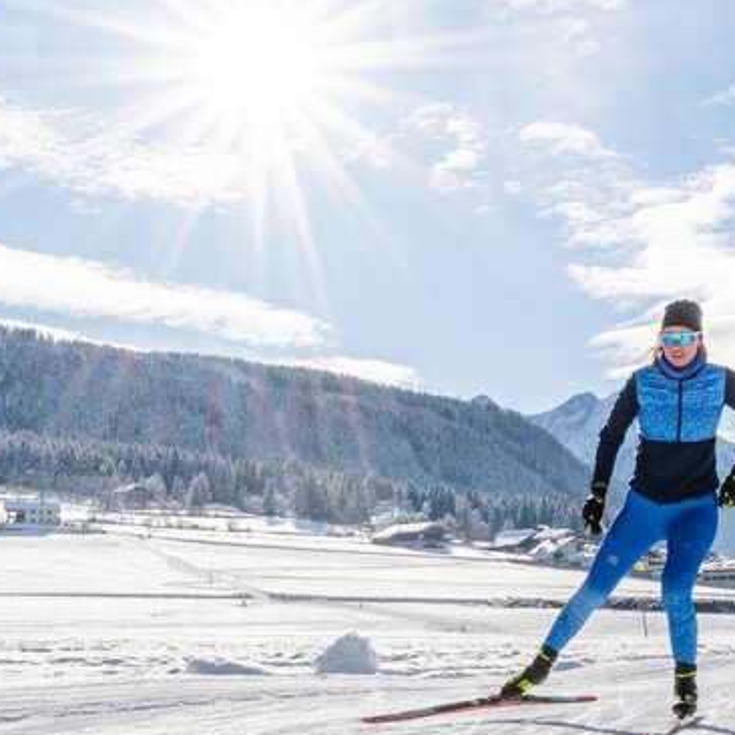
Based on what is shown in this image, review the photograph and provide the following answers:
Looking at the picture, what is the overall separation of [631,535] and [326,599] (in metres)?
39.2

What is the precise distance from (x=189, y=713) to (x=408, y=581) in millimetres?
57084

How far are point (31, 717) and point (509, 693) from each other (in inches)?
161

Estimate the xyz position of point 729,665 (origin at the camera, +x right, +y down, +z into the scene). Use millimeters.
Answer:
(5796, 4768, 14176)

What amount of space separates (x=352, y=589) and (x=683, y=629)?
47.1 metres

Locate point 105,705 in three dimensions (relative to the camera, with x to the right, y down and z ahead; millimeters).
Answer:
(-2255, 2940, 8028)

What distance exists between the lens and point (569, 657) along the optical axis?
17.0 m

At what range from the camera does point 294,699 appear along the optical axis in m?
8.41

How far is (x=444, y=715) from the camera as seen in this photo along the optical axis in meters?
7.53

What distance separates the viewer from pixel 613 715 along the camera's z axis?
773cm

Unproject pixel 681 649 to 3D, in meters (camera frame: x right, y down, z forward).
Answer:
(2.72, 2.44, 7.73)

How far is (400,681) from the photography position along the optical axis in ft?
35.2

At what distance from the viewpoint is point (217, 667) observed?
13173 millimetres

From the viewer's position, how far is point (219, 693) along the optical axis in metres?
8.84

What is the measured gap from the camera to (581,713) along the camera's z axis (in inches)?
308

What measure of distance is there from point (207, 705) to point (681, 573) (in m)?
4.30

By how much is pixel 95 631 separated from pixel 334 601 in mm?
22612

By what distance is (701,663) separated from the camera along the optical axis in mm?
15074
